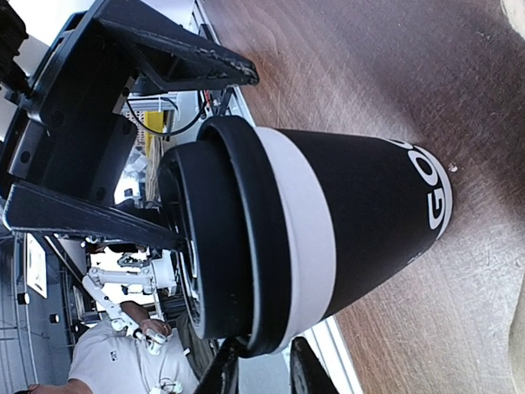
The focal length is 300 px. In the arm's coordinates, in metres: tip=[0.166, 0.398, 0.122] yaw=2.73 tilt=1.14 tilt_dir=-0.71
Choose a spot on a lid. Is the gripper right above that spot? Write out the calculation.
Lid: at (213, 239)
Going straight down, the gripper lands at: (442, 276)
Offset right in the picture ≈ 0.007 m, after correcting for the viewing angle (in raw pixels, the point is left of the landing spot)
Offset up in the picture ≈ 0.046 m
Picture right, in the arm's axes = (cos(yaw), sin(yaw)) = (cos(2.73), sin(2.73)) = (-0.916, 0.400)
Picture up, in the arm's axes = (-sin(yaw), cos(yaw)) = (-0.400, -0.916)
Move = offset right * picture right + offset up * picture up = 0.007 * (-0.916, 0.400) + 0.046 * (-0.400, -0.916) = (-0.025, -0.039) m
Goal = tip + move = (0.166, 0.398) + (-0.025, -0.039) = (0.141, 0.359) m
Distance to move = sqrt((-0.025)^2 + (-0.039)^2) = 0.046 m
Lined up (within 0.02 m)? 0.046 >= 0.02, so no
